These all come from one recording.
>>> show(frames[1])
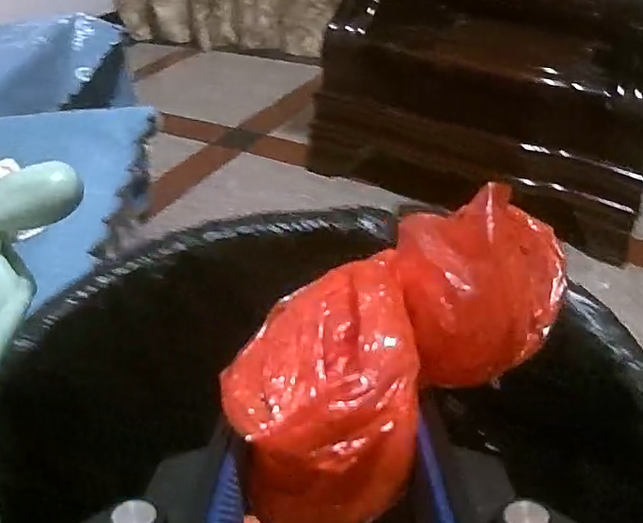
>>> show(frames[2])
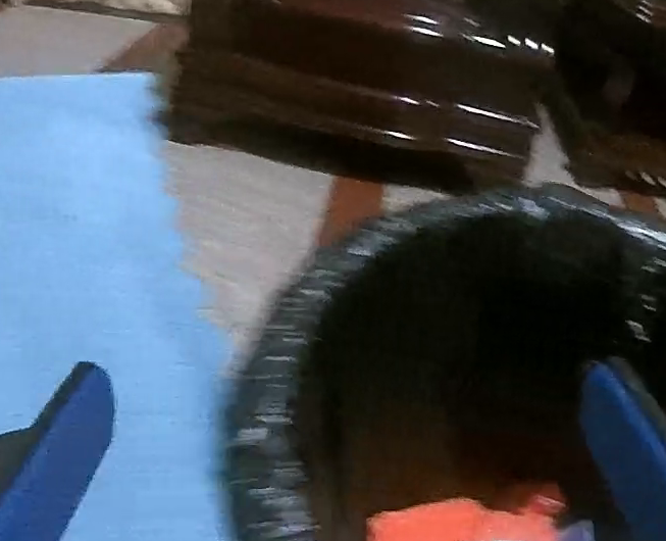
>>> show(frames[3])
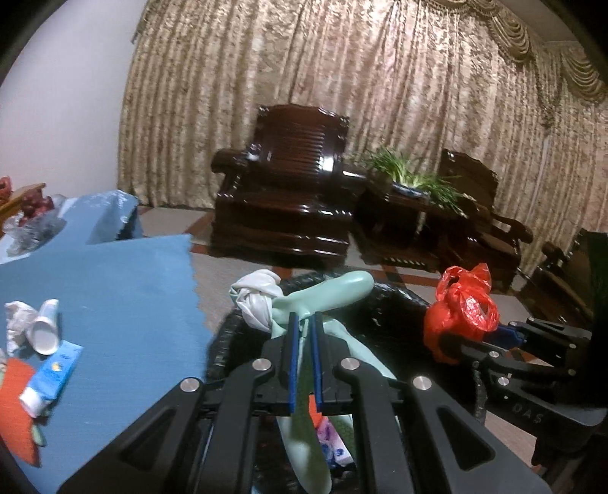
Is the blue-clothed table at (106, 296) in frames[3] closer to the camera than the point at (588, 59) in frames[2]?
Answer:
Yes.
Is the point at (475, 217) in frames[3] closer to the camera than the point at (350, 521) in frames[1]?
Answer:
No.
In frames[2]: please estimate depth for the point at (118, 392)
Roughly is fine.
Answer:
~26 centimetres.
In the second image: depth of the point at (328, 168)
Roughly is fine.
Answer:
~136 centimetres.
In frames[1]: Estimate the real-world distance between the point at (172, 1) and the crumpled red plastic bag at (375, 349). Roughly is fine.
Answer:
~257 centimetres.
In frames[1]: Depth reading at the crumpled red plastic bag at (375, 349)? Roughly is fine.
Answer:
~10 centimetres.
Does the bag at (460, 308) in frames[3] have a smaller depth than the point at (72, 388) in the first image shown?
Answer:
Yes.
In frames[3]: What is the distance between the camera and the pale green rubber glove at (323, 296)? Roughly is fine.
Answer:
~13 centimetres.
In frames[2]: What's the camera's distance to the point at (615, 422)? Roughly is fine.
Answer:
~10 centimetres.
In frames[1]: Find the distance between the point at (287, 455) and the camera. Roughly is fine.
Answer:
~10 centimetres.
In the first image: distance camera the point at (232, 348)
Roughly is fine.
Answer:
~36 centimetres.
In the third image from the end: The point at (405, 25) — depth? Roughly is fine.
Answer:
~132 centimetres.
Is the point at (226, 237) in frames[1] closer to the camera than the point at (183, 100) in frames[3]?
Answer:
Yes.
